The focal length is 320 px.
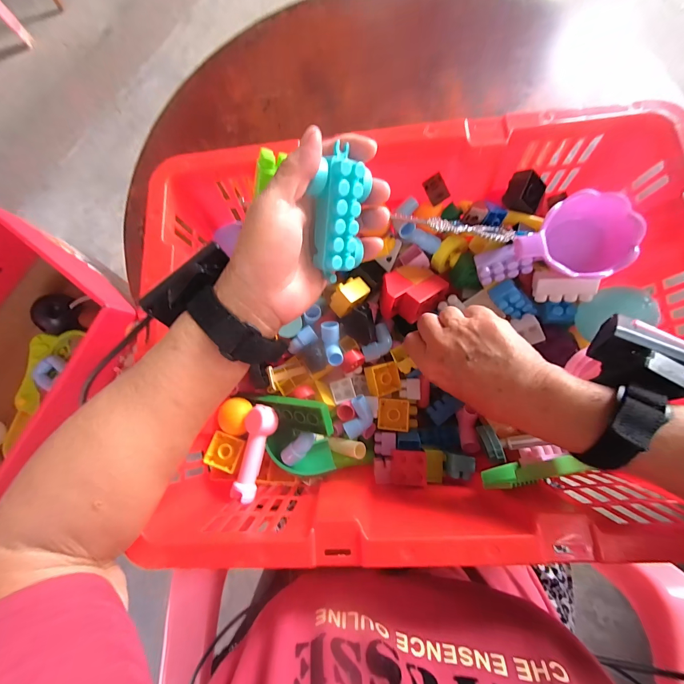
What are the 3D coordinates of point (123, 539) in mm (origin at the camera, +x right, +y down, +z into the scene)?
(-146, 131, 206)

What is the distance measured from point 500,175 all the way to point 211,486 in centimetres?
42.5

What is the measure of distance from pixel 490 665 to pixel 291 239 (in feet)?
0.998

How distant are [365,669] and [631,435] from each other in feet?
0.716

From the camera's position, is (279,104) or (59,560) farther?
(279,104)

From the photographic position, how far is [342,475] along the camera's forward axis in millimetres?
332

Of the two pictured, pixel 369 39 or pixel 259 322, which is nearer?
pixel 259 322

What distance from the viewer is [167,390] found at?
0.646ft

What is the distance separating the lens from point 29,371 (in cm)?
52.5

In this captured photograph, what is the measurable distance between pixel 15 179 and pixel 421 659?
1798mm

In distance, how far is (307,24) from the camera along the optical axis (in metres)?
0.532

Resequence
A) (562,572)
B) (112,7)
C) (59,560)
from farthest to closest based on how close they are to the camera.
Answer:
(112,7) → (562,572) → (59,560)

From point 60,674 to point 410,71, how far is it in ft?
2.353

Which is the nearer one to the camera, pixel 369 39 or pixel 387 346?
pixel 387 346

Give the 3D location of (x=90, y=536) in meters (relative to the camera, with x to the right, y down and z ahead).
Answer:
(-0.148, 0.114, 0.181)

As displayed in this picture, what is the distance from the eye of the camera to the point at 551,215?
28.7cm

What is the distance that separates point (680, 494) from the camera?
204 mm

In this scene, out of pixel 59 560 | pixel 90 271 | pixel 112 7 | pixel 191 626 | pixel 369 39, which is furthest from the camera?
pixel 112 7

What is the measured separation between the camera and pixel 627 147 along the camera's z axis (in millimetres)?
305

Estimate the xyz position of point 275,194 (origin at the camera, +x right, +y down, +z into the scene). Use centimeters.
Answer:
(-4.1, -8.8, 18.8)

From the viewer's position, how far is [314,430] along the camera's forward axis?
302 mm

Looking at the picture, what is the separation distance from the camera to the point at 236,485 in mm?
294

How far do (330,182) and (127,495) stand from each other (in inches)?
9.19
